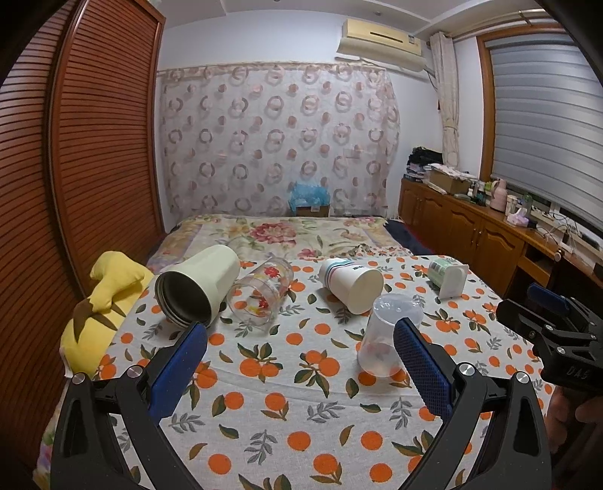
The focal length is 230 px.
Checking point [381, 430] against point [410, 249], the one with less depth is point [381, 430].
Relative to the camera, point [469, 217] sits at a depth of 1310 mm.
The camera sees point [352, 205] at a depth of 2250 mm.
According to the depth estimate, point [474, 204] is 1370 mm from the camera.
